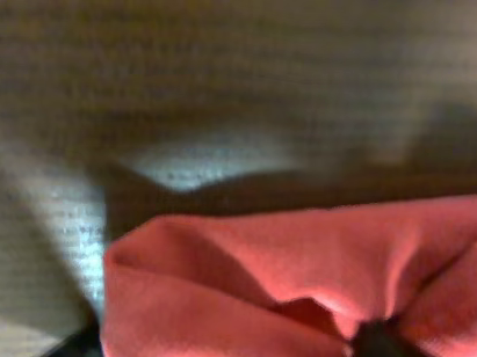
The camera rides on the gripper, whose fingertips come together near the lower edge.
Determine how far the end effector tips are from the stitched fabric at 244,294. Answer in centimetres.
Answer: 2.6 cm
